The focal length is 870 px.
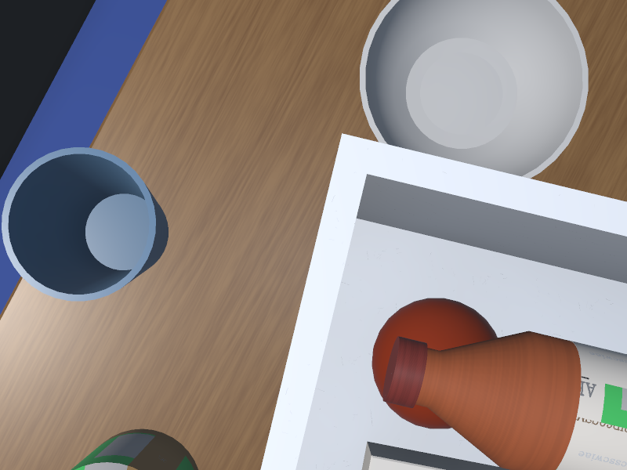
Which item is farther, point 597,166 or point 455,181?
point 597,166

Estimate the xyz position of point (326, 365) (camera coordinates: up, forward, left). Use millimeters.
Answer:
(-72, 480, -7)

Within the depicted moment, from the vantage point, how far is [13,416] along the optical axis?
1.581ft

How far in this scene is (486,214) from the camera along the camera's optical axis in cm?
29.9

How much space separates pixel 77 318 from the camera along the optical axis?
0.484 m

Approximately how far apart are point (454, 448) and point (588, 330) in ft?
0.324

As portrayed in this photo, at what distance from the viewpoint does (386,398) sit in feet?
1.259

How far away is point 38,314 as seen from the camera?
484mm

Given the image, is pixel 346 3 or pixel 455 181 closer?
pixel 455 181

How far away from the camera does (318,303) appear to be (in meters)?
0.264

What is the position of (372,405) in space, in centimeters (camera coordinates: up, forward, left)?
(-9.4, 47.9, -3.3)

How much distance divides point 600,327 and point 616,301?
0.055ft

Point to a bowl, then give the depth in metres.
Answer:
(476, 81), 0.484 metres

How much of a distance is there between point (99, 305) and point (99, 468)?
0.376 feet

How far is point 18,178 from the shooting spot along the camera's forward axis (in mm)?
390

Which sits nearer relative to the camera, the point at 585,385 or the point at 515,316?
the point at 585,385

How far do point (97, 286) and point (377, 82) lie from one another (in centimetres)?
18.0

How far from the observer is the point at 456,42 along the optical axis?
48.5 centimetres
